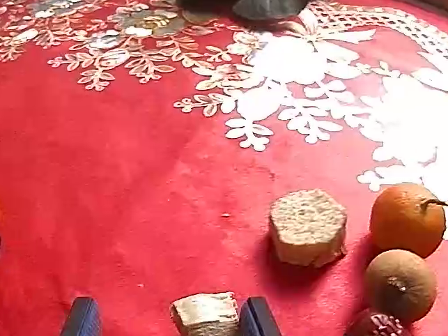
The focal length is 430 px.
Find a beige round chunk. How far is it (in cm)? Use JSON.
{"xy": [307, 222], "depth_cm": 15.7}
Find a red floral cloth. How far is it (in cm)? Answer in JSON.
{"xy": [133, 133], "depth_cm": 22.4}
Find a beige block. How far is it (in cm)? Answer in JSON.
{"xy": [207, 318], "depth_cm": 12.4}
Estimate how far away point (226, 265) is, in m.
0.167
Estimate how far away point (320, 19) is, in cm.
29.1
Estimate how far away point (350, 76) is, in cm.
23.9
